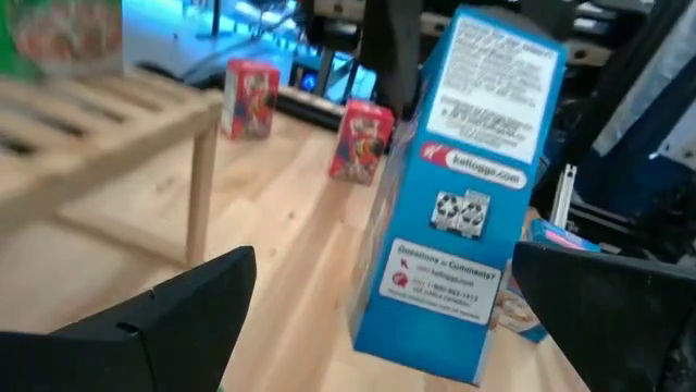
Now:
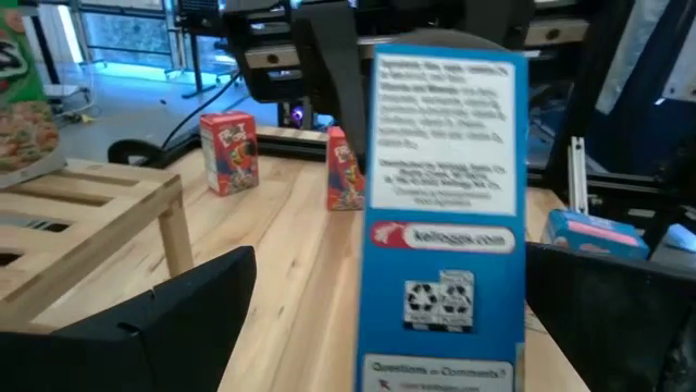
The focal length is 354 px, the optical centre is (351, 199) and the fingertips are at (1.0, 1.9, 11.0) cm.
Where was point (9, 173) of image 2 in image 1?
[78, 64]
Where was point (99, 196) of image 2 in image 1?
[153, 103]
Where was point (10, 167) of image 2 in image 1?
[80, 58]
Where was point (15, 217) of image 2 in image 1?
[79, 102]
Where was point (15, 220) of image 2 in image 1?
[79, 105]
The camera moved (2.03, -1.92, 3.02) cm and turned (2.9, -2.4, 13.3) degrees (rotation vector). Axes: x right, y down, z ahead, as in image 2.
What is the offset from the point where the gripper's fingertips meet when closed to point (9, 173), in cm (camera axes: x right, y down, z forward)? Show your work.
In image 1: (78, 64)
Lens distortion: small
Corrected for the turn = (78, 64) rotated by (-2.9, 2.4, -13.3) degrees = (84, 149)
Parallax in x = 84 − 9 = 75 px
Pixels from centre = 84 − 351 = -267 px
Depth = (focal length × move right − pixels from centre × move ahead) / parallax = (354 × 2.03 − (-267) × 3.02) / 75 = (718.62 − (-806.34)) / 75 = 1524.96 / 75 = 20.3 cm
Right of the camera ≈ -19.9 cm
Down from the camera ≈ -1.5 cm
Offset = (right, down, depth) − fingertips = (-19.9, -1.5, 20.3) − (1.0, 1.9, 11.0) = (-20.9, -3.4, 9.3) cm
Is that point where the fingertips would close? no
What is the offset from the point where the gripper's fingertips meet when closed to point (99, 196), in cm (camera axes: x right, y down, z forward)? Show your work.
In image 1: (153, 103)
Lens distortion: small
Corrected for the turn = (153, 103) rotated by (-2.9, 2.4, -13.3) degrees = (160, 168)
Parallax in x = 160 − 99 = 61 px
Pixels from centre = 160 − 351 = -191 px
Depth = (focal length × move right − pixels from centre × move ahead) / parallax = (354 × 2.03 − (-191) × 3.02) / 61 = (718.62 − (-576.82)) / 61 = 1295.44 / 61 = 21.2 cm
Right of the camera ≈ -15.3 cm
Down from the camera ≈ -0.2 cm
Offset = (right, down, depth) − fingertips = (-15.3, -0.2, 21.2) − (1.0, 1.9, 11.0) = (-16.3, -2.1, 10.2) cm
Is that point where the fingertips would close? no
